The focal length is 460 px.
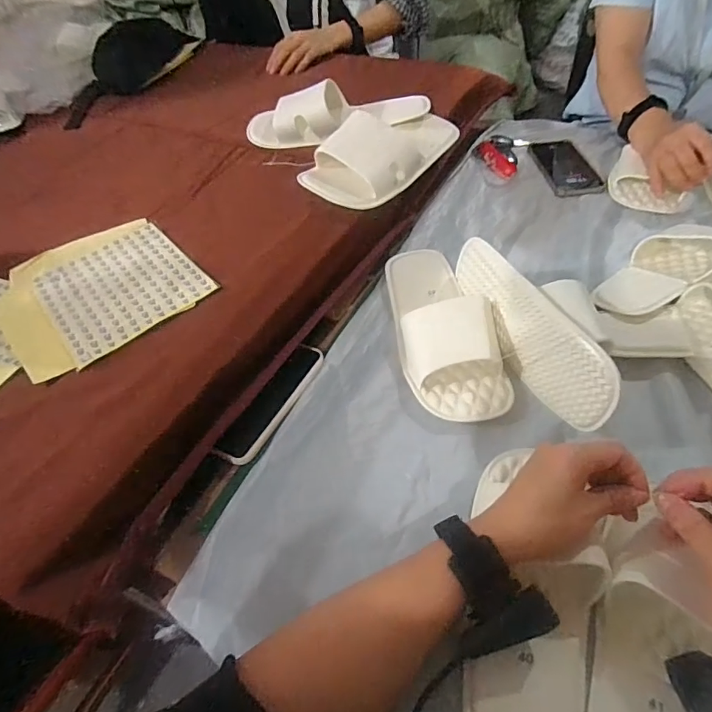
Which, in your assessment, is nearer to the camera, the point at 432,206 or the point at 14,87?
the point at 432,206

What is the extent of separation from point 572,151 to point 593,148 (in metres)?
0.036

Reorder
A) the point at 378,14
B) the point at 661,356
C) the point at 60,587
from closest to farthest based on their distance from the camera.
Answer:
the point at 60,587, the point at 661,356, the point at 378,14

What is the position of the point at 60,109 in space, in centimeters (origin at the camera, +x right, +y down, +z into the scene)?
(-55.0, -45.9, 86.0)

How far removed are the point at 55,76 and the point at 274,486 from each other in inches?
37.59

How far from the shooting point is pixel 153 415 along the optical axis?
1.352ft

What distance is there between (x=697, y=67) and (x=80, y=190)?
3.495 ft

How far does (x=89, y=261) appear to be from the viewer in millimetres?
550

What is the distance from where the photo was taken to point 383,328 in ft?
1.924

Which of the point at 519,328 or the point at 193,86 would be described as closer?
the point at 519,328

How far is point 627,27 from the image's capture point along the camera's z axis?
808 millimetres

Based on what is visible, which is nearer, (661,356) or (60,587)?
(60,587)

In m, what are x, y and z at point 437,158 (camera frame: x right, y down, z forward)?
(0.117, -0.282, 0.661)

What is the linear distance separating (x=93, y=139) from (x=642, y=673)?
3.241 feet

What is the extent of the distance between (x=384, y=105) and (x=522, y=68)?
1.820 meters

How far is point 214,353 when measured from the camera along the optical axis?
45.5cm

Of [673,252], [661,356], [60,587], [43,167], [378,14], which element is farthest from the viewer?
[378,14]

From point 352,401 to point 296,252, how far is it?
7.49 inches

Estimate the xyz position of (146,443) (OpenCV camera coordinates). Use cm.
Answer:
(-18.1, 7.6, 40.0)

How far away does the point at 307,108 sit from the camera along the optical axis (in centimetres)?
66.0

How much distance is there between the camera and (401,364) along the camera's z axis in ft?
1.764

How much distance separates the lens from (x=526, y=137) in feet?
2.761

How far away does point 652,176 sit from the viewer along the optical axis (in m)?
0.698
